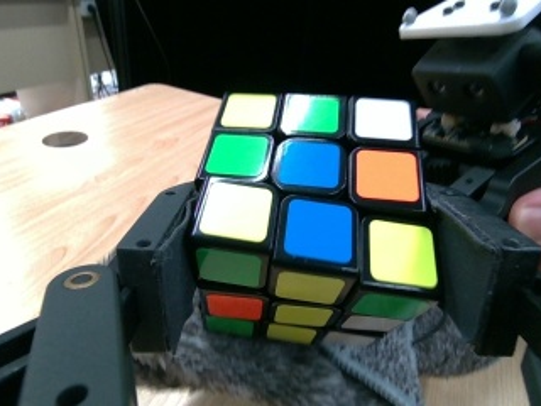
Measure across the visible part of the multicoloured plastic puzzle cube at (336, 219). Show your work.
Real size ≈ 5.8 cm
Opposite edges: (195, 219), (431, 219)
Apparent size = 431 - 195 = 236 px
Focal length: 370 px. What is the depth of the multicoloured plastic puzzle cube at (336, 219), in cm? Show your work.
Distance = focal length * real size / apparent size = 370 * 5.8 / 236 = 9.1 cm
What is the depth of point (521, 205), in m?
0.135
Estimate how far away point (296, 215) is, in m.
0.088
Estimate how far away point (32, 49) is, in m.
1.507
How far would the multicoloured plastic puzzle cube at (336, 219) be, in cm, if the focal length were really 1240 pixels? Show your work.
Distance = focal length * real size / apparent size = 1240 * 5.8 / 236 = 30.5 cm
